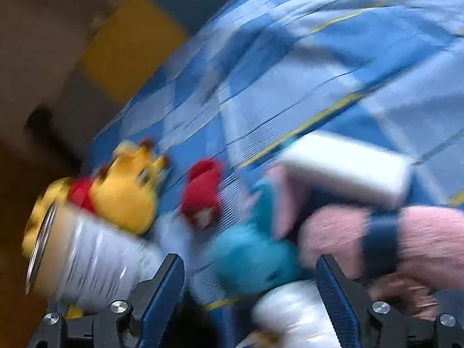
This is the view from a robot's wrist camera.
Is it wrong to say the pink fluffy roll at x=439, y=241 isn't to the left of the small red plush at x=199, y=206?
No.

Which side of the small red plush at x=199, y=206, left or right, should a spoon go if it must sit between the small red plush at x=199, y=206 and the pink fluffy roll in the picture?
Right.

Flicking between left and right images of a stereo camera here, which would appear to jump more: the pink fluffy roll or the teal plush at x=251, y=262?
The pink fluffy roll.

